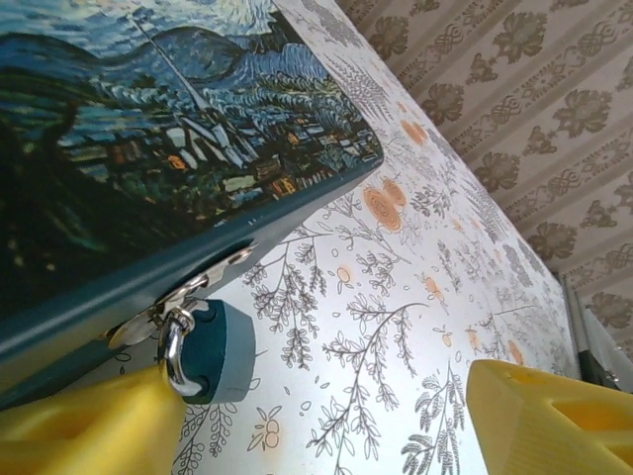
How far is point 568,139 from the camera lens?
1.813 feet

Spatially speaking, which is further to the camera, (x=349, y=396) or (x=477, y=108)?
(x=477, y=108)

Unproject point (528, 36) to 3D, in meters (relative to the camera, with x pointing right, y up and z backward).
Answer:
(0.303, 0.285, -0.543)

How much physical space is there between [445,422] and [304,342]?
9.9cm

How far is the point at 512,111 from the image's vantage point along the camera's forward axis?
0.577 metres

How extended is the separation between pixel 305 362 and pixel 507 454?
3.73 inches

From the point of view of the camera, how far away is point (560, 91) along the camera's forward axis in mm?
542

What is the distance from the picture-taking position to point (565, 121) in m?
0.548

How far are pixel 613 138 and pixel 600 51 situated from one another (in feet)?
0.378

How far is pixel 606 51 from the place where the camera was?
1.667 feet

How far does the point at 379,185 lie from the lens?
0.309 metres

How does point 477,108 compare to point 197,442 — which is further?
point 477,108

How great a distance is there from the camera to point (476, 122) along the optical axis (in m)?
0.606

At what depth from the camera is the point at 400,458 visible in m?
0.167

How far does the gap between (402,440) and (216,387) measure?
0.394ft

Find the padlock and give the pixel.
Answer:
(220, 346)

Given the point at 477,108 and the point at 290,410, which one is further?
the point at 477,108

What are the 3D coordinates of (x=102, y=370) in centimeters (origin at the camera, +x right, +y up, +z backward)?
(-5.9, -3.7, -10.8)
